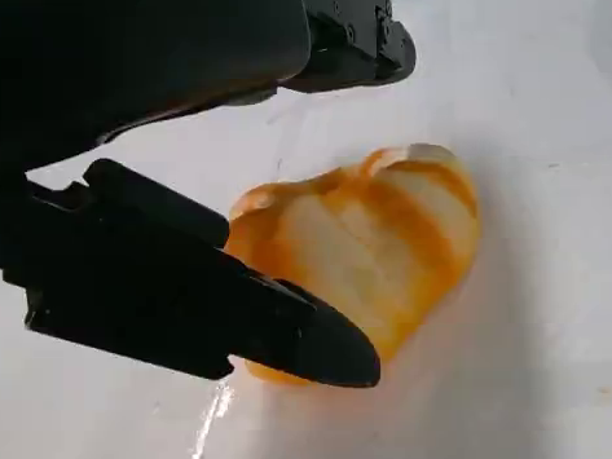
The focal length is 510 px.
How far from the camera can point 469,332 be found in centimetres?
17.3

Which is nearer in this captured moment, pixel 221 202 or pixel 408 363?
pixel 408 363

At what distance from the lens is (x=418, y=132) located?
0.26 m

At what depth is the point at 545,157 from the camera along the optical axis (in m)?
0.21

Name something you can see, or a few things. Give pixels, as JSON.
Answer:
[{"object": "bread", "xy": [364, 234]}]

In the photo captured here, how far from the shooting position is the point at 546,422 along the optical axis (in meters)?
0.14

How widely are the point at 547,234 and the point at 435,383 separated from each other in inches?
2.71

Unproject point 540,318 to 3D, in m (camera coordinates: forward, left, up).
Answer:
(0.165, -0.076, -0.029)

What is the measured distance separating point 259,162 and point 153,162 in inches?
4.58

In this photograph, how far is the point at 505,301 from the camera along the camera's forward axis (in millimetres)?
174

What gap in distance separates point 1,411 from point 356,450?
20.5 cm

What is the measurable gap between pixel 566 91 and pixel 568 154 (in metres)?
0.04

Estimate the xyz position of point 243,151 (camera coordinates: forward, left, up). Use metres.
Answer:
(0.331, 0.040, 0.051)

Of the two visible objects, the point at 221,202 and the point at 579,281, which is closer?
the point at 579,281

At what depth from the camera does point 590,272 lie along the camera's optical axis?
16.6 cm

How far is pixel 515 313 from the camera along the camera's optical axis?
17.0 cm

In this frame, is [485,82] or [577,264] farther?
[485,82]

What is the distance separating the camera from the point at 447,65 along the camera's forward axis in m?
0.29
